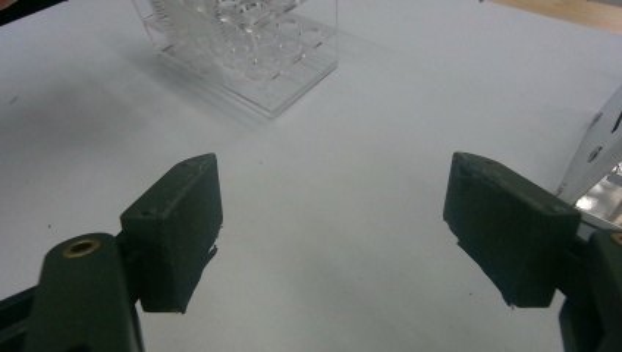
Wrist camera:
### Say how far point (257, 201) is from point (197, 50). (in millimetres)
149

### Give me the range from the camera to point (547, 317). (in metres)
0.146

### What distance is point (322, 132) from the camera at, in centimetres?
22.5

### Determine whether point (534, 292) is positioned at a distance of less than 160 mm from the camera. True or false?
true

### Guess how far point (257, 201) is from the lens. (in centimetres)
19.4

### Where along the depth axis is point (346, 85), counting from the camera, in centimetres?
25.4

